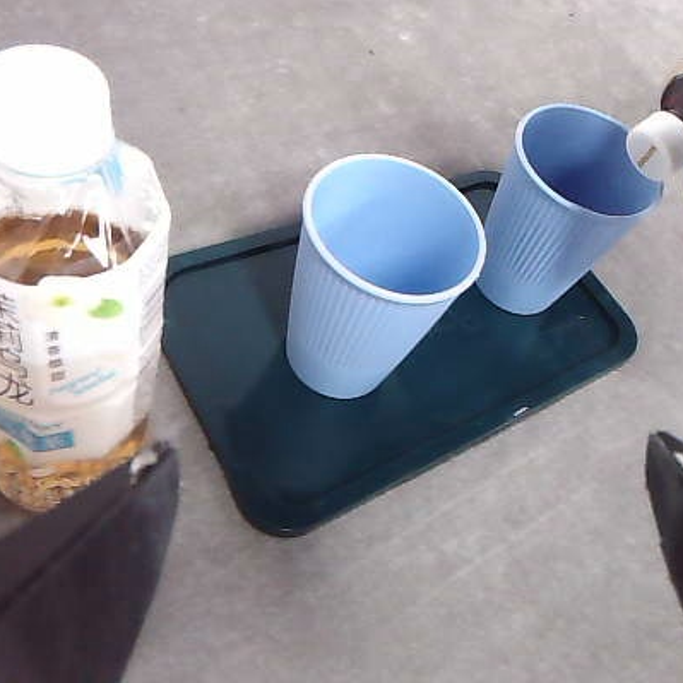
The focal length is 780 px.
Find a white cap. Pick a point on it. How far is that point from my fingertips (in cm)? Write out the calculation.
Where the fingertips would meet: at (421, 459), depth ≈ 12.3 cm
White cap: at (43, 93), depth ≈ 19.9 cm
Forward = object depth − fingertip depth = 19.9 − 12.3 = 7.6 cm
Right of the fingertips ≈ -9.6 cm
Down from the fingertips ≈ -7.5 cm
Straight-line distance = √(forward² + right² + down²) = √(7.6² + (-9.6)² + (-7.5)²) = 14.4 cm
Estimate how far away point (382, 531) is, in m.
0.37
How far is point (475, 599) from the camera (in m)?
0.37
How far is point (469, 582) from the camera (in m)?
0.37
